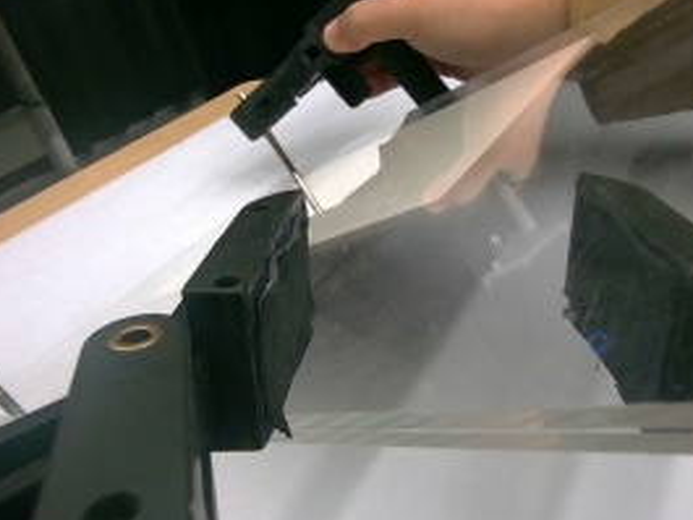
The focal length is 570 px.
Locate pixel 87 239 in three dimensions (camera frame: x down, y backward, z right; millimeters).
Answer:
(-14, -401, -172)

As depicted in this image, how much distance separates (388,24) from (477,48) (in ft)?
0.171

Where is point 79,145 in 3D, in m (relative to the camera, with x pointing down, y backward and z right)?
(-0.335, -1.737, -0.768)

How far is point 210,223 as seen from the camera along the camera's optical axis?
38.7 centimetres

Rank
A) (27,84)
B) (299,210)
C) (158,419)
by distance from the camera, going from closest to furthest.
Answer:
1. (158,419)
2. (299,210)
3. (27,84)

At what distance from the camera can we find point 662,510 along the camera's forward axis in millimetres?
174

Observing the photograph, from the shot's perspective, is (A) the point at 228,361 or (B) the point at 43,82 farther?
(B) the point at 43,82

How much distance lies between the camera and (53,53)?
5.307 feet

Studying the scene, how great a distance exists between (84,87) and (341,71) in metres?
1.582

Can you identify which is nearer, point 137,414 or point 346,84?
point 137,414

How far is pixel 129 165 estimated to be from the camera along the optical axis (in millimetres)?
545

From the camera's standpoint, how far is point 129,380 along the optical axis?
0.071 meters

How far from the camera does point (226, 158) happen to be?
0.475 metres

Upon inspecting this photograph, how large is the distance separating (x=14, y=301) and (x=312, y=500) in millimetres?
240

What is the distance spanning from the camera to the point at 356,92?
1.237 feet

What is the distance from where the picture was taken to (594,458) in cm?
19.4

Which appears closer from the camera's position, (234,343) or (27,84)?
(234,343)

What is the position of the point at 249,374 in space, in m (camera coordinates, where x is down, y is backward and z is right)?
(0.017, -0.086, -0.014)

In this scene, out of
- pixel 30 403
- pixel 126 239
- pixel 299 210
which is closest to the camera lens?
pixel 299 210

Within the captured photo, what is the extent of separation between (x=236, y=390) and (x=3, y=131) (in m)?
1.843

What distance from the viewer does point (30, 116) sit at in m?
1.661
